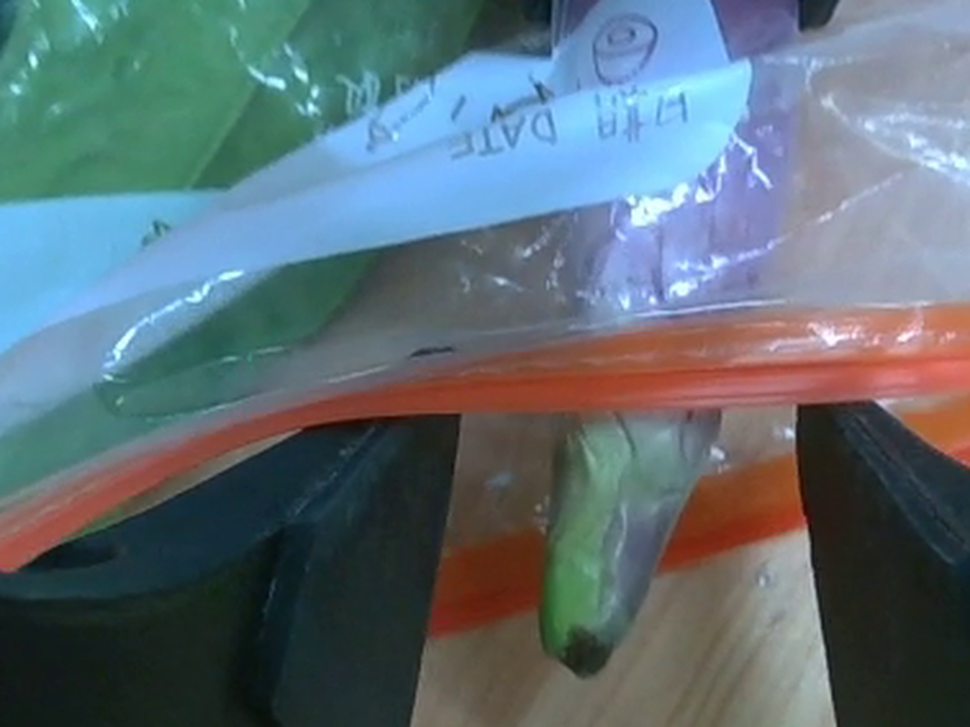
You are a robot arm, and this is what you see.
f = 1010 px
Suppose you stand behind the camera facing the same way. Which shoulder, right or left, is the bag at (196, 160) farther from?

right

Is the claim 'the bag at (196, 160) is not on the left side of the photo' correct?

no

